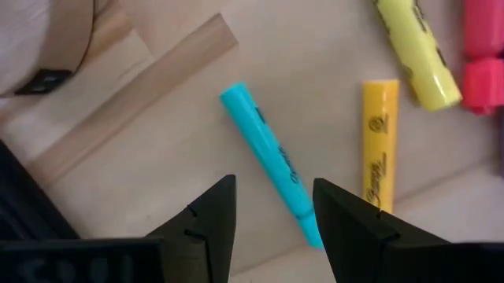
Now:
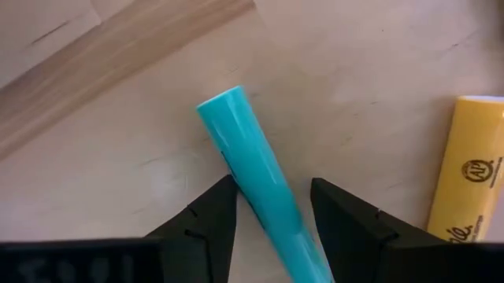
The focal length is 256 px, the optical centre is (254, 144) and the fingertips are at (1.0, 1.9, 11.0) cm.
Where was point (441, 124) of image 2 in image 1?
[361, 100]
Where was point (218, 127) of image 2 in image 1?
[233, 109]
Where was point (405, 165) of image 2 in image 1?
[343, 129]
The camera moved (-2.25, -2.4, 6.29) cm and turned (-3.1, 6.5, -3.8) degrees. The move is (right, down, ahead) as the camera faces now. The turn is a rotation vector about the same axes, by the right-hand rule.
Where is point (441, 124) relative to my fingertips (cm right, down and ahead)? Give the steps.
In image 1: (361, 100)
Lens distortion: small
Without the rotation = (361, 100) rotated by (3.1, -6.5, 3.8) degrees = (332, 94)
Shift in x = 332 - 441 = -109 px
Pixels from centre = 332 - 254 = 78 px
Depth = (focal length · move right - pixels from centre · move ahead) / shift = (256 · (-2.25) - 78 · 6.29) / (-109) = (-576 - 490.62) / (-109) = -1066.62 / (-109) = 9.8 cm
Right of the camera = (x - centre x) · depth / focal length = (441 - 254) · 9.8 / 256 = 7.2 cm
Down from the camera = (y - centre y) · depth / focal length = (124 - 144) · 9.8 / 256 = -0.8 cm
From the fingertips = (right, down, depth) - fingertips = (7.2, -0.8, 9.8) - (1.0, 1.9, 11.0) = (6.2, -2.7, -1.2) cm
Is that point where the fingertips would close? no
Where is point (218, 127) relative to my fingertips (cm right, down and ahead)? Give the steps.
In image 1: (233, 109)
Lens distortion: small
Without the rotation = (233, 109) rotated by (3.1, -6.5, 3.8) degrees = (206, 92)
Shift in y = 92 - 127 = -35 px
Pixels from centre = 92 - 144 = -52 px
Depth = (focal length · move down - pixels from centre · move ahead) / shift = (256 · (-2.4) - (-52) · 6.29) / (-35) = (-614.4 - (-327.08)) / (-35) = -287.32 / (-35) = 8.2 cm
Right of the camera = (x - centre x) · depth / focal length = (218 - 254) · 8.2 / 256 = -1.2 cm
Down from the camera = (y - centre y) · depth / focal length = (127 - 144) · 8.2 / 256 = -0.5 cm
From the fingertips = (right, down, depth) - fingertips = (-1.2, -0.5, 8.2) - (1.0, 1.9, 11.0) = (-2.2, -2.4, -2.8) cm
Is that point where the fingertips would close? no
